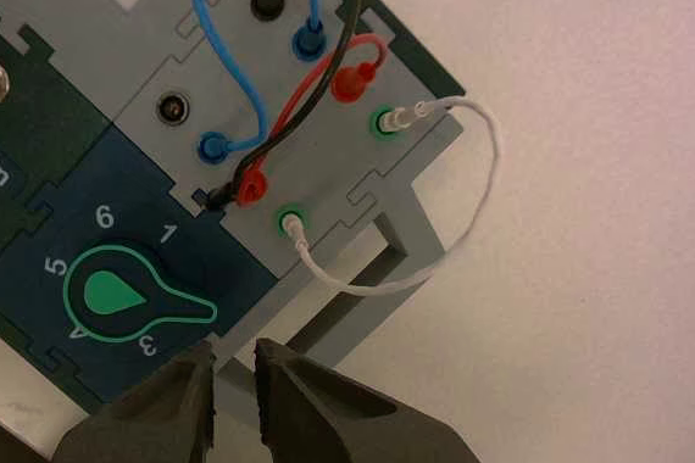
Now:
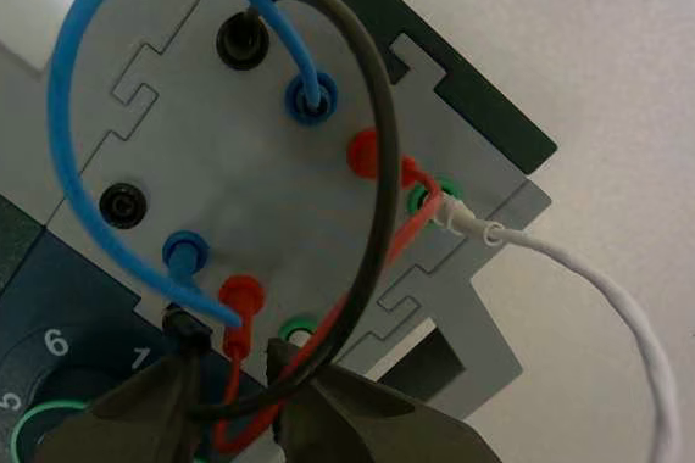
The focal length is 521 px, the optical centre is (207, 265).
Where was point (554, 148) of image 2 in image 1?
[464, 92]
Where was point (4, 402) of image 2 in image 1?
[52, 268]
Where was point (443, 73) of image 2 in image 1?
[393, 35]
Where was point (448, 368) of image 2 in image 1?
[395, 260]
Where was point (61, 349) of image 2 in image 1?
[108, 222]
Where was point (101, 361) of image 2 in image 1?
[138, 234]
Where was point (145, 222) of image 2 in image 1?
[187, 123]
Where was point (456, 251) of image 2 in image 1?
[403, 159]
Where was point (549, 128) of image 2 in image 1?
[472, 125]
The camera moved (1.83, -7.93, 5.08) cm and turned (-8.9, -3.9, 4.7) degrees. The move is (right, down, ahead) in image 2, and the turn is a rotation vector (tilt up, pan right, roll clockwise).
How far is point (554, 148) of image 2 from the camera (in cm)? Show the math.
Same point in image 1: (464, 92)
Lens distortion: small
Corrected for the turn = (464, 92) rotated by (8.9, 3.9, -4.7) degrees = (510, -37)
Parallax in y = -37 - 148 = -185 px
Pixels from centre = -37 - 265 = -302 px
Depth = (focal length * move down - pixels from centre * move ahead) / parallax = (521 * (-7.93) - (-302) * 5.08) / (-185) = (-4131.53 - (-1534.16)) / (-185) = -2597.37 / (-185) = 14.0 cm
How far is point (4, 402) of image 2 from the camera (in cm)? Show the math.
Same point in image 1: (52, 268)
Lens distortion: small
Corrected for the turn = (52, 268) rotated by (8.9, 3.9, -4.7) degrees = (86, 198)
Parallax in y = 198 - 402 = -204 px
Pixels from centre = 198 - 265 = -67 px
Depth = (focal length * move down - pixels from centre * move ahead) / parallax = (521 * (-7.93) - (-67) * 5.08) / (-204) = (-4131.53 - (-340.36)) / (-204) = -3791.17 / (-204) = 18.6 cm
